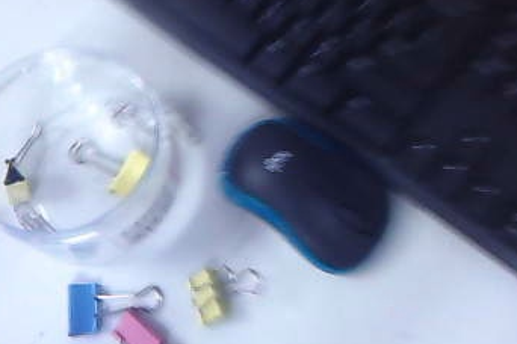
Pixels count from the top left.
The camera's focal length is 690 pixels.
(1) Can you estimate how wide the mouse actually is? In inches, please. Format: JSON
Solution: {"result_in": 2.2}
(2) Length of the mouse? In inches, please. Format: JSON
Solution: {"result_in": 3.5}
(3) Distance of the mouse from the lens? In inches, please. Format: JSON
Solution: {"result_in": 13.7}
